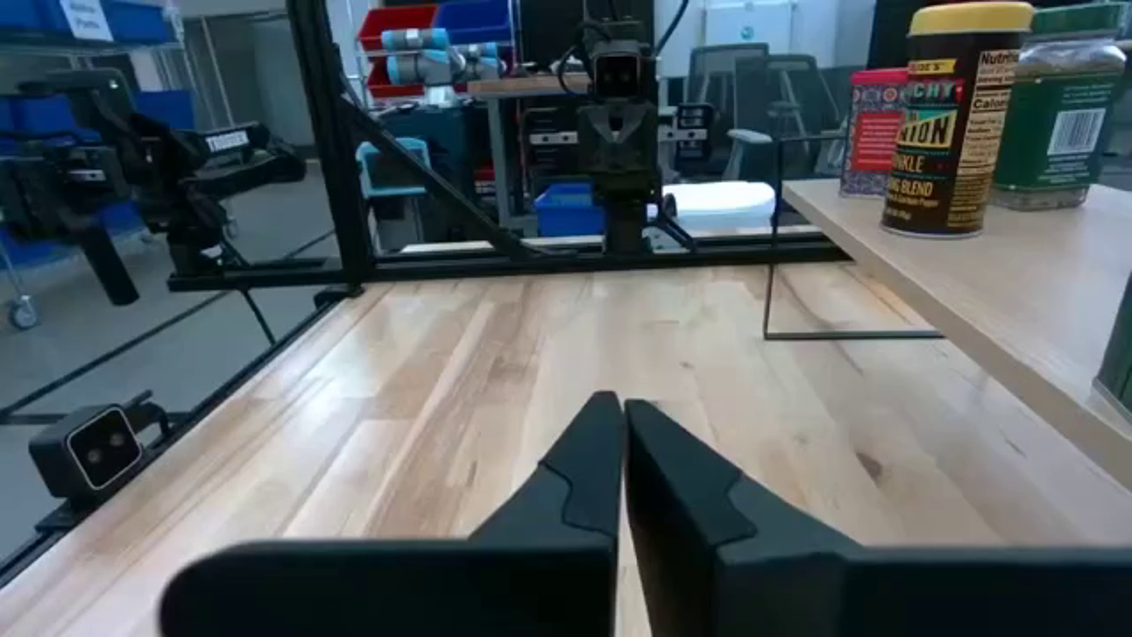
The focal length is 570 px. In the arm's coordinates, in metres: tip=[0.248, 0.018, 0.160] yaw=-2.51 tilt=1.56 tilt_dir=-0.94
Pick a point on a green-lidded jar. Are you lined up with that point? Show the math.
Green-lidded jar: at (1070, 61)
Spot straight below the gripper: below the picture
Gap right in the picture: about 0.264 m
Gap up in the picture: about 0.242 m
Picture right, in the arm's axes = (cos(yaw), sin(yaw)) = (cos(-2.51), sin(-2.51)) = (-0.807, -0.590)
Picture up, in the arm's axes = (-sin(yaw), cos(yaw)) = (0.590, -0.807)
Move = gap right * picture right + gap up * picture up = 0.264 * (-0.807, -0.590) + 0.242 * (0.590, -0.807) = (-0.070, -0.351) m
Target = tip + move = (0.248, 0.018) + (-0.070, -0.351) = (0.178, -0.333) m
Length of the move = sqrt((-0.070)^2 + (-0.351)^2) = 0.358 m
Lined up (within 0.02 m)? 0.358 >= 0.02, so no
